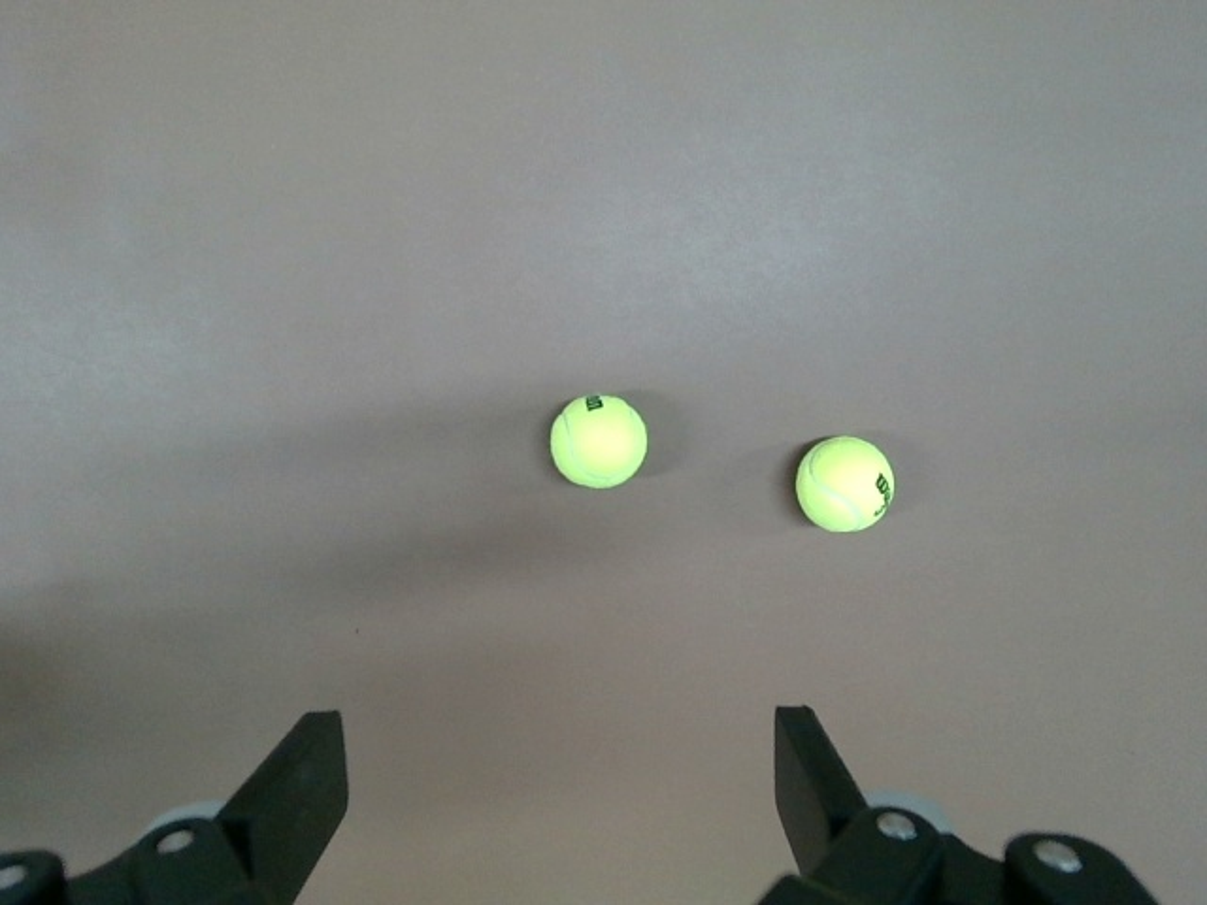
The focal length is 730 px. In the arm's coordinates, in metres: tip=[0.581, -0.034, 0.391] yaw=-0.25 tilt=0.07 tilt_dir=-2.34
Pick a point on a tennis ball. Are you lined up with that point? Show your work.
Tennis ball: pixel (596, 438)
Spot straight below the gripper: (603, 456)
Offset right in the image ~ -0.004 m
Offset up in the image ~ 0.012 m
Image right, in the arm's axes = (cos(yaw), sin(yaw)) = (cos(-0.25), sin(-0.25)) = (0.969, -0.247)
Image up, in the arm's axes = (-sin(yaw), cos(yaw)) = (0.247, 0.969)
Move = offset right * image right + offset up * image up = -0.004 * (0.969, -0.247) + 0.012 * (0.247, 0.969) = (-0.001, 0.013) m
Goal = tip + move = (0.581, -0.034) + (-0.001, 0.013) = (0.580, -0.021) m
Distance to move = sqrt((-0.001)**2 + 0.013**2) = 0.013 m
Lined up (within 0.02 m)? 0.013 < 0.02, so yes
